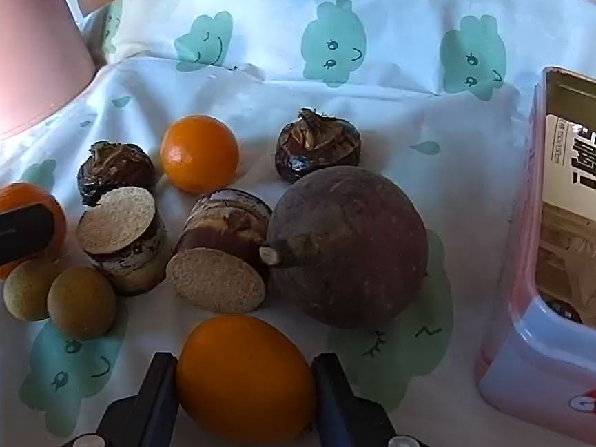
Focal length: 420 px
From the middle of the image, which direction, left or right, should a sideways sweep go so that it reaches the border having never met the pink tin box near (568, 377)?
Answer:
left
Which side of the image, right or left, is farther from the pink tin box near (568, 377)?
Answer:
left
